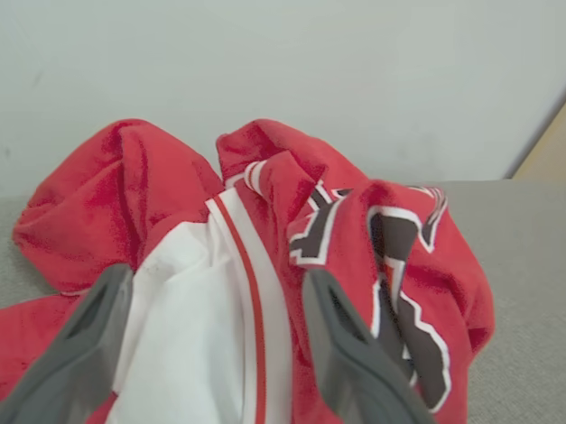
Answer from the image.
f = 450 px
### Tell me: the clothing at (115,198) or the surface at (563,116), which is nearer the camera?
The clothing at (115,198)

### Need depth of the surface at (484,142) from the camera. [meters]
1.087 meters

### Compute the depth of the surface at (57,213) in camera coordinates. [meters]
0.209 meters

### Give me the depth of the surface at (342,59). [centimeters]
69.3 centimeters

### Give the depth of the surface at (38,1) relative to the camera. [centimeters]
42.9 centimeters

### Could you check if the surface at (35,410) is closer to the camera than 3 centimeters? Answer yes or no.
No

